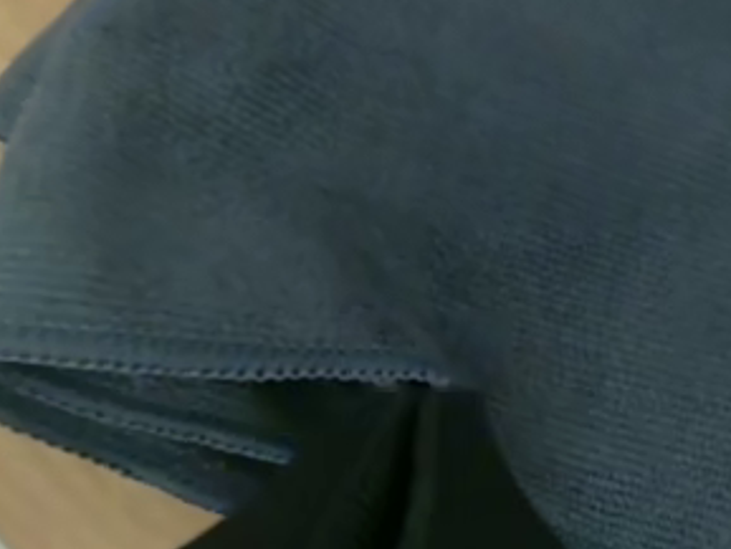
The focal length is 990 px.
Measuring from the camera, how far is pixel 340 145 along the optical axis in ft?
0.68

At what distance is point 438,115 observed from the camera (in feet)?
0.69

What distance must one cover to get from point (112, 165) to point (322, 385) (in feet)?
0.19

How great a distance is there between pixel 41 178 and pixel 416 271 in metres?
0.07

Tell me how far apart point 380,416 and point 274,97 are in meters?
0.11

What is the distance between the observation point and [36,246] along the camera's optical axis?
189mm

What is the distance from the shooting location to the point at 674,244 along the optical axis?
201 millimetres

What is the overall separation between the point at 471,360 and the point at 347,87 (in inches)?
2.50

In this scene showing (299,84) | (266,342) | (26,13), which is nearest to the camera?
(266,342)

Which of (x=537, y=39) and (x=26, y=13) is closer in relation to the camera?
(x=537, y=39)

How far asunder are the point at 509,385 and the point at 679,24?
90 mm

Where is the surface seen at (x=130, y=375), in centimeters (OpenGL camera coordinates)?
(-4.2, -1.8, -18.9)

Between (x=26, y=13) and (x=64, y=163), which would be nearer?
(x=64, y=163)

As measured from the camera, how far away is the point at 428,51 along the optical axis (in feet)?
0.70

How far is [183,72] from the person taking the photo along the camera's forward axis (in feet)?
0.67

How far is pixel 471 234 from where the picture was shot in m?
0.20

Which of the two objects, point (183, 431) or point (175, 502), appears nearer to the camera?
point (183, 431)

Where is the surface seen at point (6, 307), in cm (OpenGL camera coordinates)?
(-6.2, -0.5, -18.5)

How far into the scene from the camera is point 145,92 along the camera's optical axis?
7.91 inches

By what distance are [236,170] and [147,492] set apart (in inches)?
2.81

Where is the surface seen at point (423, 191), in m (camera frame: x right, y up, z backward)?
(0.012, 0.018, -0.206)

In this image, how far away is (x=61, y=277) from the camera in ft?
0.61

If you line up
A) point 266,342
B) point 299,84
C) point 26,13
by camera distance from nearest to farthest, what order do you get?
point 266,342, point 299,84, point 26,13
